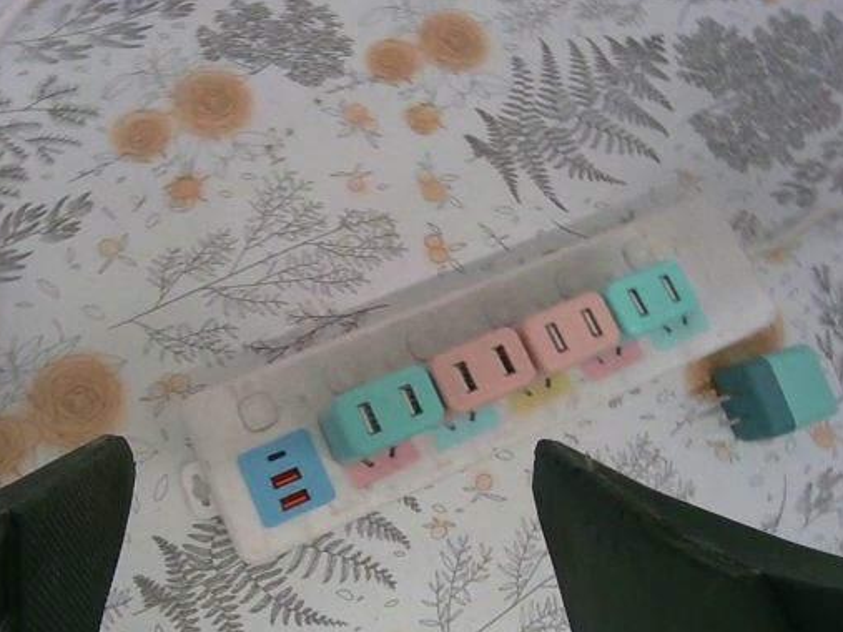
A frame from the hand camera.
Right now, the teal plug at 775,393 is 11.5 in from the gripper tips.
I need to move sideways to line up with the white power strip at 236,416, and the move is 1.6 in left.
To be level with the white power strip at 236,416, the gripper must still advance 3.4 in.
